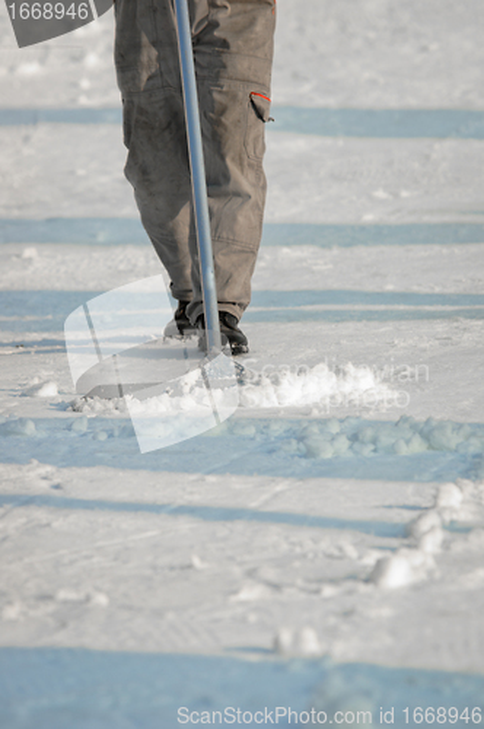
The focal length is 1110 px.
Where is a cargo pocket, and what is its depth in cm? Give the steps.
Location: (257, 124)
Opposite edges: (254, 158), (260, 94)
Apparent size = √((260 - 254)² + (158 - 94)²) = 64 px
Physical size ≈ 20.1 cm
Depth = focal length · physical size / apparent size = 1110 · 20.1 / 64 = 348.6 cm
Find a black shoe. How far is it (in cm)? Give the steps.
Location: (226, 333)
Opposite edges: (198, 317), (248, 346)
Apparent size = √((248 - 198)² + (346 - 317)²) = 58 px
Physical size ≈ 17.8 cm
Depth = focal length · physical size / apparent size = 1110 · 17.8 / 58 = 340.7 cm
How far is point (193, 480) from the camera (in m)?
2.576
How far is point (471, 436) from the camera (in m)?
2.697
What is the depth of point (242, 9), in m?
3.386
